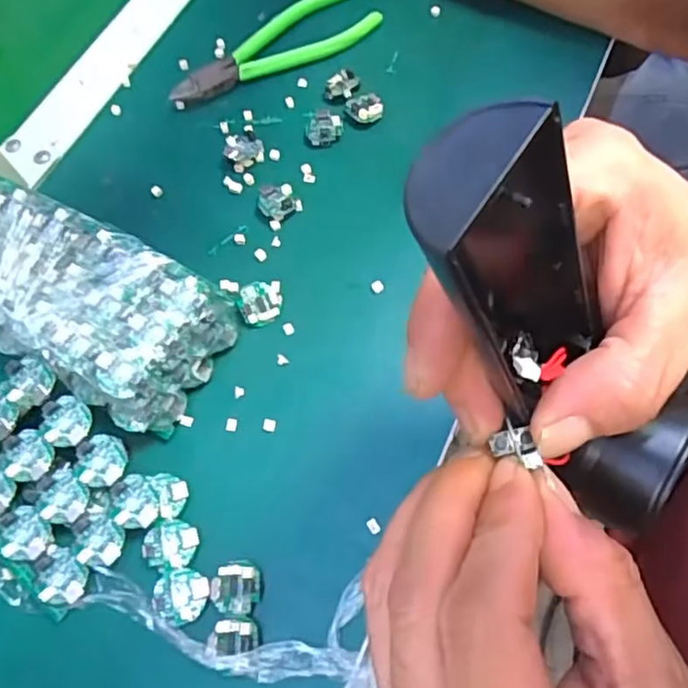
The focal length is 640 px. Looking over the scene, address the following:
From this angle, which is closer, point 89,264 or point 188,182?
point 89,264

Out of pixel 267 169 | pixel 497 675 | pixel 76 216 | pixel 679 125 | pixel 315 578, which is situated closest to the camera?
pixel 497 675

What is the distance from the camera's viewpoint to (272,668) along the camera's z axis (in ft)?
0.946

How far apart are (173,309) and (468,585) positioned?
0.739ft

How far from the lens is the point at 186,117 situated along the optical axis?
0.428m

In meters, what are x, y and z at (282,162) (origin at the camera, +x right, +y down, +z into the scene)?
(-0.039, -0.116, 0.408)

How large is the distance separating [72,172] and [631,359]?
0.367 m

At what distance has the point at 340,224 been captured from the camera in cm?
38.7

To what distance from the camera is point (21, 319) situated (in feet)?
1.073

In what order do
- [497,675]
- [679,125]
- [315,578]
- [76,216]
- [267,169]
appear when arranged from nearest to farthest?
1. [497,675]
2. [315,578]
3. [76,216]
4. [267,169]
5. [679,125]

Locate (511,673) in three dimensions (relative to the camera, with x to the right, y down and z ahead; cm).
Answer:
(3.5, 7.0, 13.6)

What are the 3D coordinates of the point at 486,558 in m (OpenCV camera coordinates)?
(0.034, 0.051, 0.153)

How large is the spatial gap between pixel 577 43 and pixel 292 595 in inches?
15.35

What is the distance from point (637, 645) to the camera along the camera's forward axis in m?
0.154

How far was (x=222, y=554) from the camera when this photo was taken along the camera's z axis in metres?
0.317

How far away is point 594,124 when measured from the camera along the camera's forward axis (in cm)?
17.3

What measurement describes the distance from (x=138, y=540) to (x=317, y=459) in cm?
9.3

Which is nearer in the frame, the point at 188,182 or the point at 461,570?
the point at 461,570

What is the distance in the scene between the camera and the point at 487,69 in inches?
16.64

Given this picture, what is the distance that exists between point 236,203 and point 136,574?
0.215m

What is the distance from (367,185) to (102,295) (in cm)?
16.8

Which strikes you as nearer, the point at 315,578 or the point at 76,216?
the point at 315,578

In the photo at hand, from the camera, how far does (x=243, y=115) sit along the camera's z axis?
0.421 m
